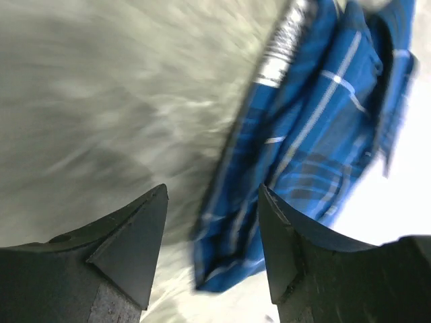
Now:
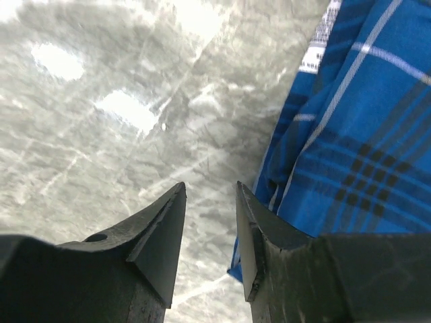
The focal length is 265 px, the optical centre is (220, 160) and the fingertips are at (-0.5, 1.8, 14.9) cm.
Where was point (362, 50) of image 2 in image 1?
[334, 80]
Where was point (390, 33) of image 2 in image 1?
[354, 68]
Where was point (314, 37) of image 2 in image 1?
[274, 48]
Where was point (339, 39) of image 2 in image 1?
[305, 59]
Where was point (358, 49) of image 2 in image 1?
[330, 78]
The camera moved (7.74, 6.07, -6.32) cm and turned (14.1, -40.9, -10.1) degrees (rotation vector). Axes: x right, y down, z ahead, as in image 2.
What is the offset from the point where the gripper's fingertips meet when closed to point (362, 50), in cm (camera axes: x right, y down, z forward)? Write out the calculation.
In image 1: (334, 80)
Lens distortion: small
With the camera's turn undone = (334, 80) rotated by (-14.1, 40.9, 10.1) degrees = (768, 174)
Shift in x = 768 - 362 = 406 px
Pixels from centre = 768 - 220 = 548 px
Depth = (focal length * move right - pixels from centre * move ahead) / shift = (265 * 7.74 - 548 * (-6.32)) / 406 = (2051.1 - (-3463.36)) / 406 = 5514.46 / 406 = 13.6 cm
Right of the camera = (x - centre x) * depth / focal length = (362 - 220) * 13.6 / 265 = 7.3 cm
Down from the camera = (y - centre y) * depth / focal length = (50 - 160) * 13.6 / 265 = -5.6 cm
From the fingertips = (right, down, depth) - fingertips = (7.3, -5.6, 13.6) - (-0.5, 1.8, 14.9) = (7.8, -7.4, -1.3) cm
Between the fingers? no
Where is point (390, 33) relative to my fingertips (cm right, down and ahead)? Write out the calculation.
In image 1: (354, 68)
Lens distortion: small
With the camera's turn undone = (354, 68) rotated by (-14.1, 40.9, 10.1) degrees = (860, 153)
Shift in x = 860 - 390 = 470 px
Pixels from centre = 860 - 220 = 640 px
Depth = (focal length * move right - pixels from centre * move ahead) / shift = (265 * 7.74 - 640 * (-6.32)) / 470 = (2051.1 - (-4044.8)) / 470 = 6095.9 / 470 = 13.0 cm
Right of the camera ≈ 8.5 cm
Down from the camera ≈ -6.3 cm
From the fingertips = (right, down, depth) - fingertips = (8.5, -6.3, 13.0) - (-0.5, 1.8, 14.9) = (9.0, -8.1, -1.9) cm
Between the fingers? no
